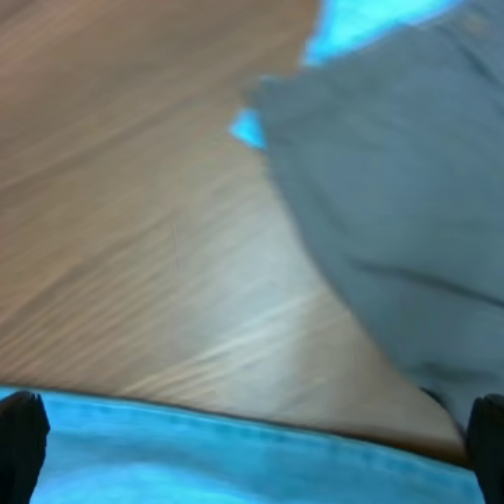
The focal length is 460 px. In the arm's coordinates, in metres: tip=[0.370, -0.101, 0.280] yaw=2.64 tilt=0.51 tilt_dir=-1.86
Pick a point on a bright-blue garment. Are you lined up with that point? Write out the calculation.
Bright-blue garment: pixel (135, 452)
Going straight down, the gripper lands at: (298, 314)
Gap right in the picture ≈ -0.141 m
Gap up in the picture ≈ -0.121 m
Picture right, in the arm's axes = (cos(yaw), sin(yaw)) = (cos(2.64), sin(2.64)) = (-0.877, 0.481)
Picture up, in the arm's axes = (-sin(yaw), cos(yaw)) = (-0.481, -0.877)
Move = gap right · picture right + gap up · picture up = -0.141 · (-0.877, 0.481) + (-0.121) · (-0.481, -0.877) = (0.182, 0.038) m
Goal = tip + move = (0.370, -0.101) + (0.182, 0.038) = (0.552, -0.063) m
Distance to move = √(0.182² + 0.038²) = 0.186 m
Lined up (within 0.02 m)? 0.186 ≥ 0.02, so no
